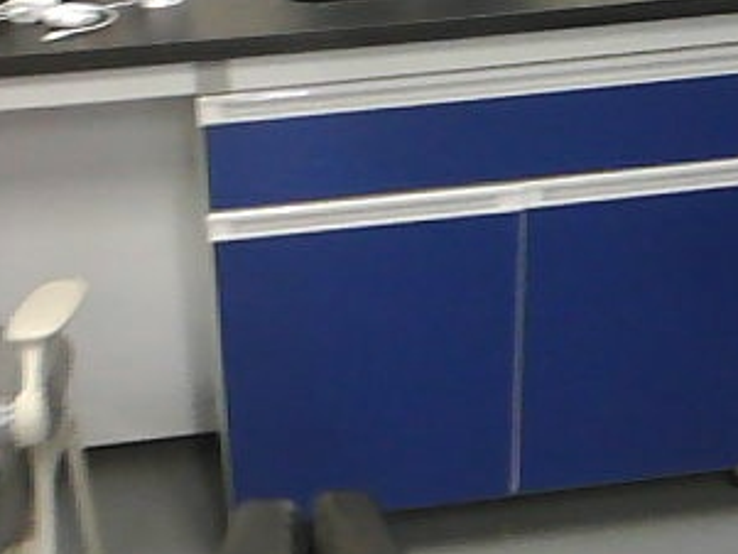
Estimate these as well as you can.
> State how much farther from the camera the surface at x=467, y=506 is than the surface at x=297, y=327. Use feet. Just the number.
1
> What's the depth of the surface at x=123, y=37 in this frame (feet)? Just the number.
4
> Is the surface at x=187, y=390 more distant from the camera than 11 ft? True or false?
False.
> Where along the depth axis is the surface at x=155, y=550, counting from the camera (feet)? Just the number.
6
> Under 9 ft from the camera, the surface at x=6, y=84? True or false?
True.
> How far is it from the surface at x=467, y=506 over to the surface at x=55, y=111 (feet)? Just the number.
3
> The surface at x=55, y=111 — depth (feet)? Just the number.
6
